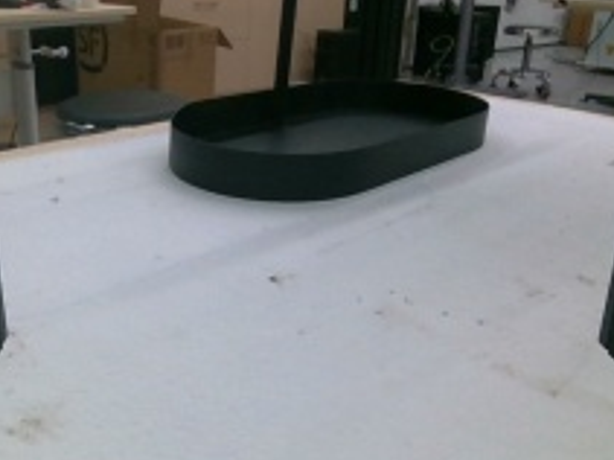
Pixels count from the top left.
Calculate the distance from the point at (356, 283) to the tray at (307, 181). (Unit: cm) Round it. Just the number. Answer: 10
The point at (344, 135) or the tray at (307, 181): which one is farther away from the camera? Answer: point at (344, 135)
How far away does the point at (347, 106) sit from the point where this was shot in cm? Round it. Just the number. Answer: 60
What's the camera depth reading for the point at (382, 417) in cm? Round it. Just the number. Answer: 21
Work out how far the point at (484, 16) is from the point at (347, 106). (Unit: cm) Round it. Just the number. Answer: 342
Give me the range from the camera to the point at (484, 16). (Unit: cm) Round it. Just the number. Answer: 368
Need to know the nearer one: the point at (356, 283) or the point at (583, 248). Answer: point at (356, 283)
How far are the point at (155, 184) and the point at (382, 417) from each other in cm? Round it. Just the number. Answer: 24
